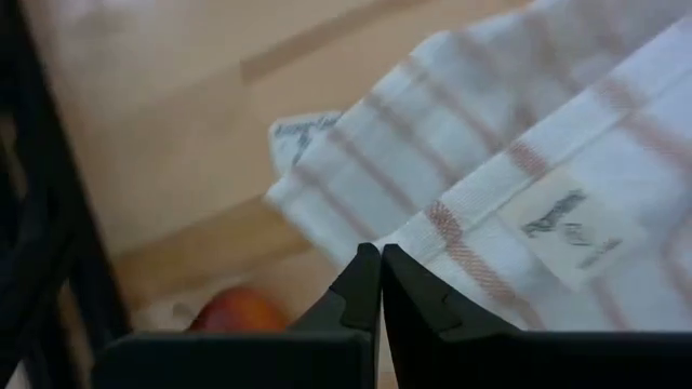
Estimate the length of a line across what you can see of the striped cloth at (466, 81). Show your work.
Real span: about 8.2 cm
Opposite edges: (432, 36), (510, 140)
Span in the image = sqrt((510 - 432)^2 + (140 - 36)^2) = 130 px
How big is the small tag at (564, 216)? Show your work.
Real span: about 6.5 cm
Opposite edges: (534, 185), (610, 264)
Span in the image = sqrt((610 - 534)^2 + (264 - 185)^2) = 110 px
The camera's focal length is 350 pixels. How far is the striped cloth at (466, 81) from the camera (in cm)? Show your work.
Distance from the camera = focal length * real span / span in the image = 350 * 8.2 / 130 = 22.1 cm
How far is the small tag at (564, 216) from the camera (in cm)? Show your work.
Distance from the camera = focal length * real span / span in the image = 350 * 6.5 / 110 = 20.7 cm
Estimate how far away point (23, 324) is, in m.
0.195
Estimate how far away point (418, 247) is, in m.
0.224
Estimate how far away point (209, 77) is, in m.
0.244
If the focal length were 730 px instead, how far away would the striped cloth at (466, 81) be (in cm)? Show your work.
Distance from the camera = focal length * real span / span in the image = 730 * 8.2 / 130 = 46.0 cm
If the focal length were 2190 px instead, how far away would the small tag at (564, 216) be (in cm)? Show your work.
Distance from the camera = focal length * real span / span in the image = 2190 * 6.5 / 110 = 129.4 cm
